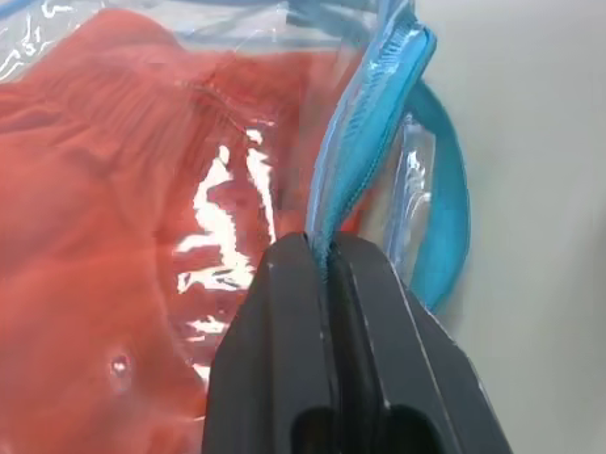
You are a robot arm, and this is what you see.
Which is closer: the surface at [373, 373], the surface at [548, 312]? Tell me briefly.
the surface at [373, 373]

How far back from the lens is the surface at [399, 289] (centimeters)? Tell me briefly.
That's 7.5 cm.

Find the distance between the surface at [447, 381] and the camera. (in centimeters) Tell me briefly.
6.3 cm or so.

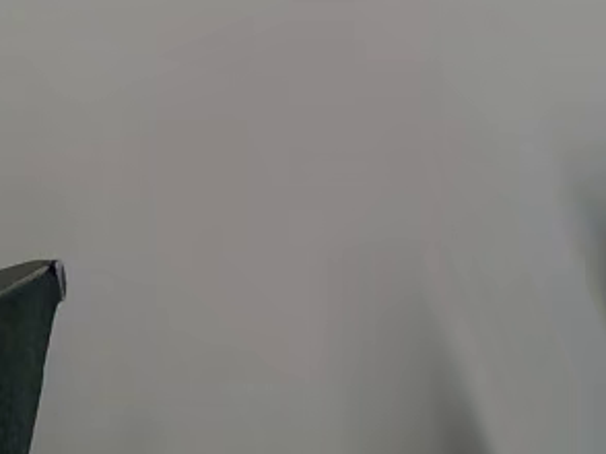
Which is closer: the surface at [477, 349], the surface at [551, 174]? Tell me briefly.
the surface at [477, 349]

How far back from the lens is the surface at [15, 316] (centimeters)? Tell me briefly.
That's 8.5 cm.

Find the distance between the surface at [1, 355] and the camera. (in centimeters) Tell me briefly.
8.1 cm or so.

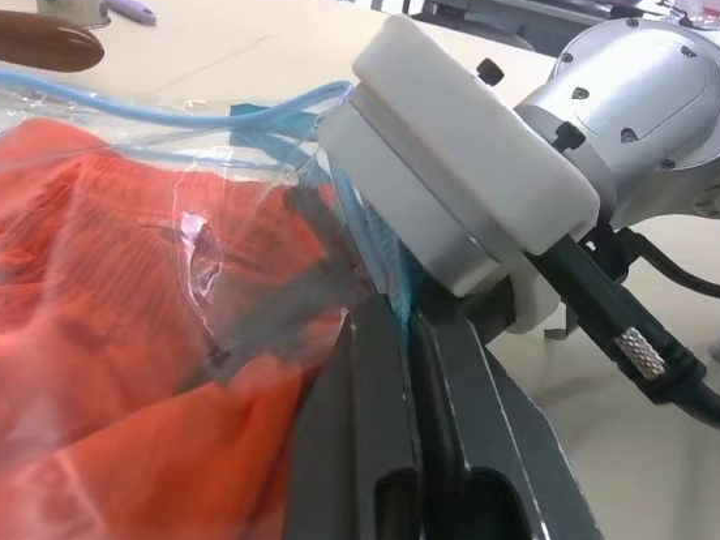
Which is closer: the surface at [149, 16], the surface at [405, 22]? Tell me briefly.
the surface at [405, 22]

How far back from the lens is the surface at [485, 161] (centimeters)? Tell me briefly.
That's 8.2 cm.

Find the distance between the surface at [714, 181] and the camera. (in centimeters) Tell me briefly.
16.3 cm or so.

